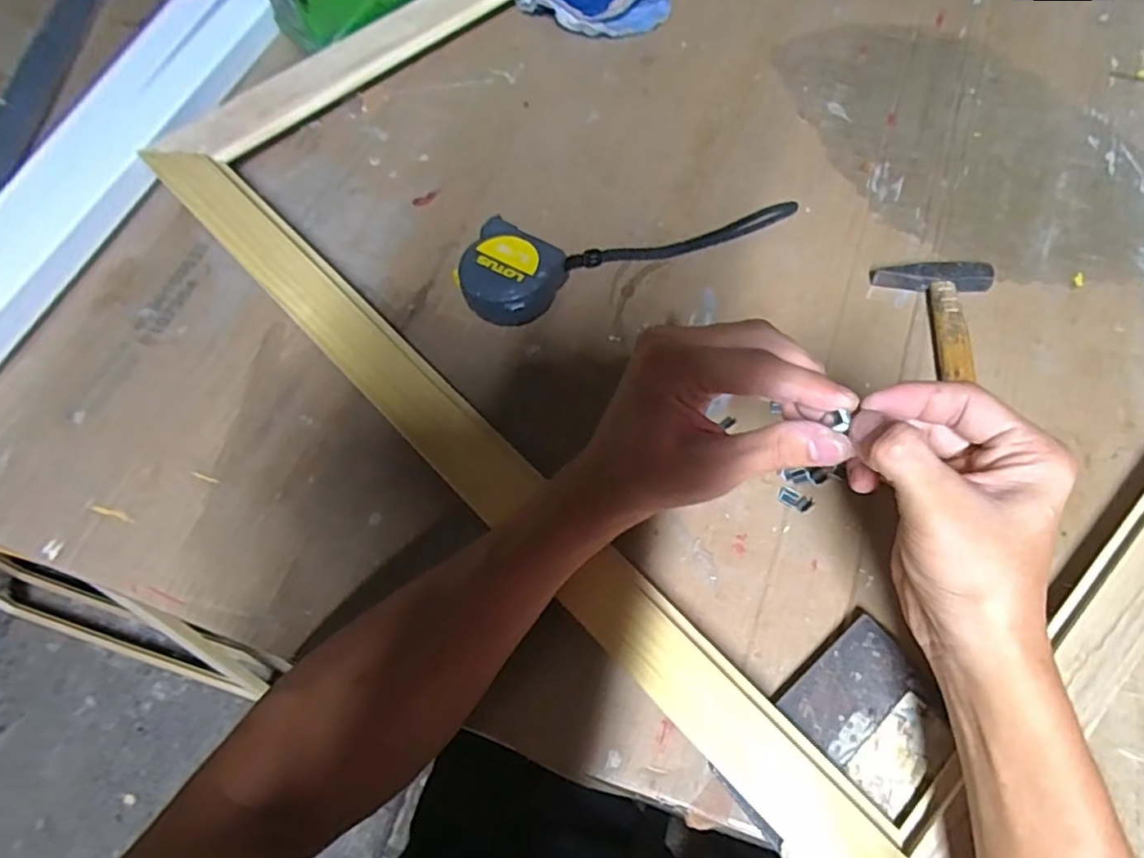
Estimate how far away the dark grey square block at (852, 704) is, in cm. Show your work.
Opposite edges: (814, 656), (935, 777)
True size ~ 8.9 cm
Size in the image = sqrt((935 - 814)**2 + (777 - 656)**2) = 171 px
Focal length ~ 650 px
Distance = focal length * true size / size in the image = 650 * 8.9 / 171 = 33.8 cm
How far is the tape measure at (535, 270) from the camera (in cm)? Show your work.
Opposite edges: (480, 227), (797, 212)
True size ~ 22.0 cm
Size in the image = sqrt((797 - 480)**2 + (227 - 212)**2) = 317 px
Distance = focal length * true size / size in the image = 650 * 22.0 / 317 = 45.1 cm
